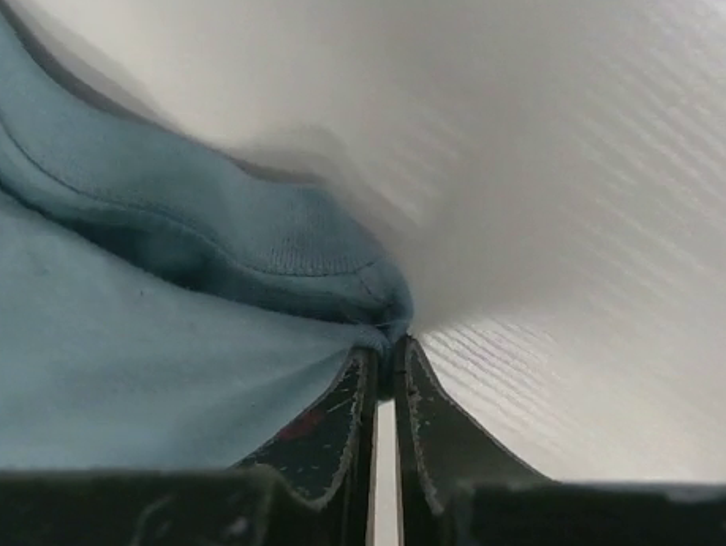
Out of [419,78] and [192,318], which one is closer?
[419,78]

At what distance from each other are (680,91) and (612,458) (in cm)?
9.1

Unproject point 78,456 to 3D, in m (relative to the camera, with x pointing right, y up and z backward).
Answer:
(-0.091, -0.059, -0.204)

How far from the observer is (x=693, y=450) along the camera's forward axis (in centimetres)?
14.5

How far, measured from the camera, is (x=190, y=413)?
180 mm

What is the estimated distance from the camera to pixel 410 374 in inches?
4.58

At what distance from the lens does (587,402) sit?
14.8cm

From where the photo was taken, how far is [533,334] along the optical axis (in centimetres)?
14.5

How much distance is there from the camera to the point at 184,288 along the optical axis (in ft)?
0.533

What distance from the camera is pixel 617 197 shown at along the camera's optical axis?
0.124 metres

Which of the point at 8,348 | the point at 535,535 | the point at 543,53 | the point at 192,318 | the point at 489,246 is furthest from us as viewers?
the point at 8,348

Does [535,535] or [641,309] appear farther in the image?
[641,309]

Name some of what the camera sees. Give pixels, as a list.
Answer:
- hem (388, 348)

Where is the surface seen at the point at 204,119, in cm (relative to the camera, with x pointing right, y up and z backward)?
(-3.7, 3.6, -14.7)

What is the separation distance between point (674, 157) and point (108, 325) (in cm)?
14.5

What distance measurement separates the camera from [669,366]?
0.137 m

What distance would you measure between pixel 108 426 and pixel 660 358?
15.7cm

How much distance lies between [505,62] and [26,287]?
0.139 meters
